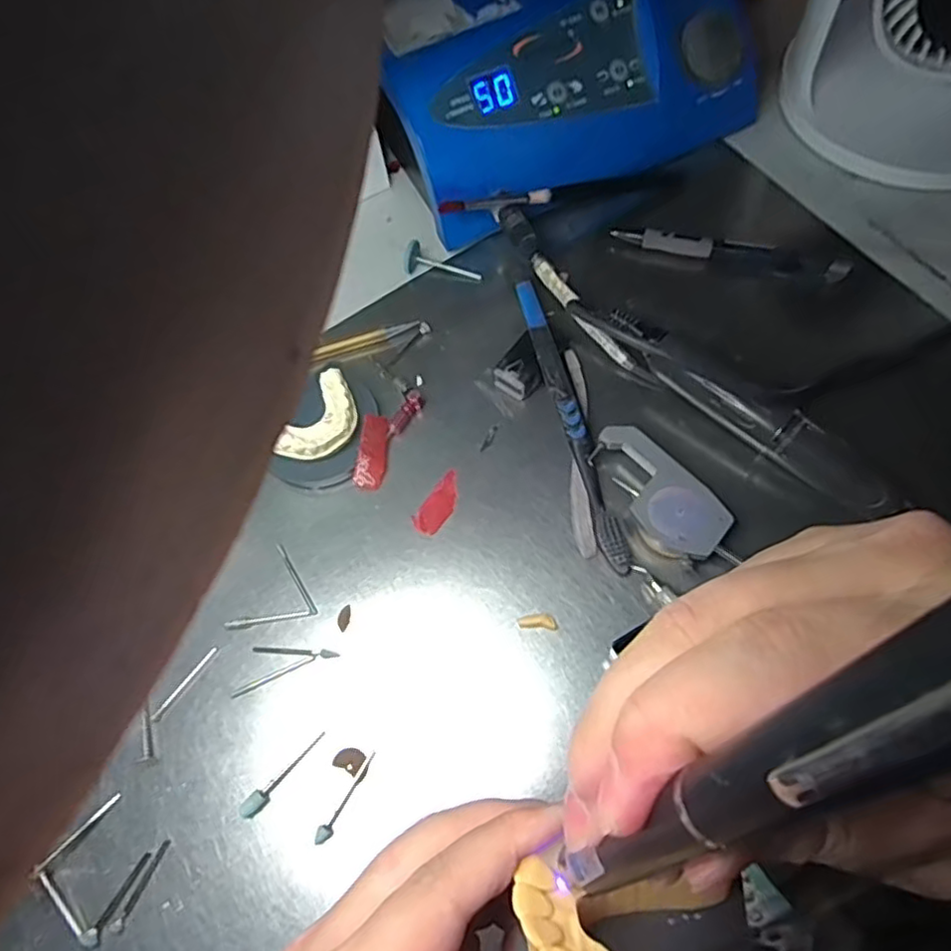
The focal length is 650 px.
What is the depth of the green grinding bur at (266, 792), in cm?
29.6
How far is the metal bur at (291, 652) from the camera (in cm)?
31.7
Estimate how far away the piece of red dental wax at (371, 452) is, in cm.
35.1
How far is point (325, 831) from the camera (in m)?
0.287
